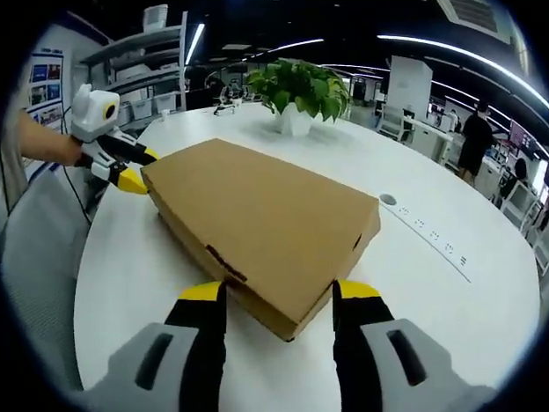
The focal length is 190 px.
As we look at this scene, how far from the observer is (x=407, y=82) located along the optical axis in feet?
10.609

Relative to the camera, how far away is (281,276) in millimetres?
104

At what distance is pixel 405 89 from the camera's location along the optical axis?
3394mm

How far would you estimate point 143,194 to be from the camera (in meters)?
0.207

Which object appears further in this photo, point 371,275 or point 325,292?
point 371,275

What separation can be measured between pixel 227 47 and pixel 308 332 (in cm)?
725.1

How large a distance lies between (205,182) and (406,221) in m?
0.338

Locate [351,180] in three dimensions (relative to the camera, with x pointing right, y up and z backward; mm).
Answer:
(176, 59, -396)

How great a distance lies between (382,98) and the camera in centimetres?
415.3

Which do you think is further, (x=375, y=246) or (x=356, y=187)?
(x=356, y=187)

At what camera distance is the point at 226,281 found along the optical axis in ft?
0.400

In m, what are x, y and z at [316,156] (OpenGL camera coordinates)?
(0.116, 0.139, -0.496)

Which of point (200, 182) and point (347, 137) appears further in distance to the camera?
point (347, 137)

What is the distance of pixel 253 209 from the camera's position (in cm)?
15.3

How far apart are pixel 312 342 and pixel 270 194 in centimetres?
15.2

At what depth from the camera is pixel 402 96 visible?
11.644ft

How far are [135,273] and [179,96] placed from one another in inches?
95.33

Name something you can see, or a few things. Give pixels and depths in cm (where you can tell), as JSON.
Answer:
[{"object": "grey chair", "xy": [40, 223]}, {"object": "socket strip", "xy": [427, 239], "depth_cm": 24.2}, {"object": "plant", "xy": [299, 91], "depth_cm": 51.0}]
